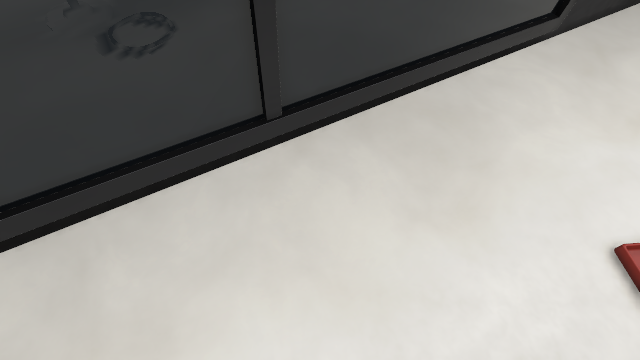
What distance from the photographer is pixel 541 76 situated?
4.395 ft

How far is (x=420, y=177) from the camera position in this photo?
1.018 m

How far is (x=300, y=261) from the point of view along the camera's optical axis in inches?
33.30

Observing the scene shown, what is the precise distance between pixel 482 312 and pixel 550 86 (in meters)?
1.008

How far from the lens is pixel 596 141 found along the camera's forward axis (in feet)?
3.765

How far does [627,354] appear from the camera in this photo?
2.503ft

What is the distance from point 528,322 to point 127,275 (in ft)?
3.219

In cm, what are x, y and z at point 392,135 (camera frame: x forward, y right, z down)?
(111.1, 24.6, -15.1)

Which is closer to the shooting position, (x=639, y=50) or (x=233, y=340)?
(x=233, y=340)

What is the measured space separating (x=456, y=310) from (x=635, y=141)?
974mm

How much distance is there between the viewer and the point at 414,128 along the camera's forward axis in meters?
1.135

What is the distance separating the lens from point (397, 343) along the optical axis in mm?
749

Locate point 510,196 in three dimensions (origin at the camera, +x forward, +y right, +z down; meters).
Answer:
(0.996, 0.579, 0.050)

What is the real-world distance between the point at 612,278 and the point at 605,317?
0.120 meters

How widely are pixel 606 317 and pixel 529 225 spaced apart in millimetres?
269

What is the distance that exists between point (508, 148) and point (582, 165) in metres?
0.239

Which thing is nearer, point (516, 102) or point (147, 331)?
point (147, 331)

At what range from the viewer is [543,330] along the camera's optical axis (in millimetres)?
783

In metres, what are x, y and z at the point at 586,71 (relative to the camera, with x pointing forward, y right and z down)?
(1.376, 1.119, -0.456)

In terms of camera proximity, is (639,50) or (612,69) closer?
(612,69)

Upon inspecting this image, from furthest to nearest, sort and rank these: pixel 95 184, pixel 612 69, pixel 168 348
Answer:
pixel 612 69 > pixel 95 184 > pixel 168 348

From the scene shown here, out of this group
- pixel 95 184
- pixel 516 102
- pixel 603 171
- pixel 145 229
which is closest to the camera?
pixel 95 184

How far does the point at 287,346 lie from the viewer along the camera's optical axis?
2.408ft
